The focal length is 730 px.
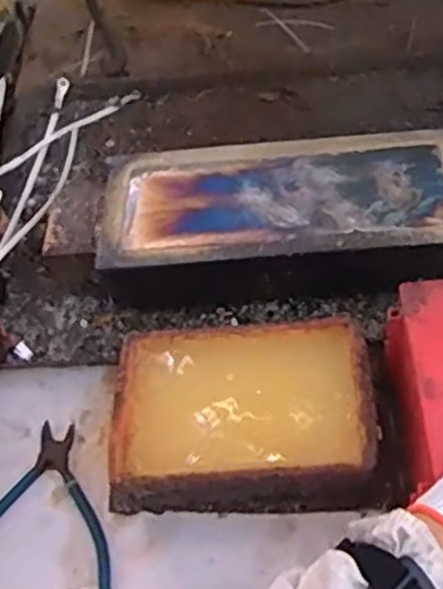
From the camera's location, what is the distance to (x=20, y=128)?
36.59 inches

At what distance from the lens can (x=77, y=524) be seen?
622 mm

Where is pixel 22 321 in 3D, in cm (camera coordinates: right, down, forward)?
(-19.5, 2.3, 75.8)

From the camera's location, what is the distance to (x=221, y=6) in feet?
3.41

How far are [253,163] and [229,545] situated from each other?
34.5 cm

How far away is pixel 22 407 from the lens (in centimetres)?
70.4

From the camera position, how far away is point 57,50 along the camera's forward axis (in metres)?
1.06

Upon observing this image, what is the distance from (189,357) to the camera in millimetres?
627

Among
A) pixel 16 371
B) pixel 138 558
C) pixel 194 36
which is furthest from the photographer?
pixel 194 36

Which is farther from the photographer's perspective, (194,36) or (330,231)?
(194,36)

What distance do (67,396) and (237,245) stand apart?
0.687ft

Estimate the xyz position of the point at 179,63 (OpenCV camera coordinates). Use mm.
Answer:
(-55, -309, 957)

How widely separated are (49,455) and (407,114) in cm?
53.7

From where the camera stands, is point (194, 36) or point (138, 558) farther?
point (194, 36)

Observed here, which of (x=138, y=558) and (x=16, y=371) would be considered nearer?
(x=138, y=558)

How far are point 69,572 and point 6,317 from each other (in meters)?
0.27

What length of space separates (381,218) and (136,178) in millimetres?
246

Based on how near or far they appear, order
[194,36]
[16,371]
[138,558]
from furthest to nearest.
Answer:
1. [194,36]
2. [16,371]
3. [138,558]

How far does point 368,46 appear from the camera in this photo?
36.40 inches

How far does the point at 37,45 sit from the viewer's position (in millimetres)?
1075

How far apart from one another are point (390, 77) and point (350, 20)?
14.3 cm

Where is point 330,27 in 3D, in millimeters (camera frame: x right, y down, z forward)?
(149, -366, 960)

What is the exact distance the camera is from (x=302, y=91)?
0.88 meters
